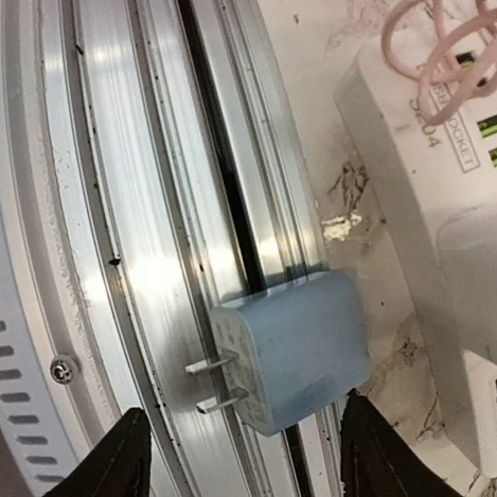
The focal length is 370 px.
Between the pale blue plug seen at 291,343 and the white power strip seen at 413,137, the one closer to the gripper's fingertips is the pale blue plug.
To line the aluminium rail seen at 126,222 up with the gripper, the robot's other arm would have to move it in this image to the right.
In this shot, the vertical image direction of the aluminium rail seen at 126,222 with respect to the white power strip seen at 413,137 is down.
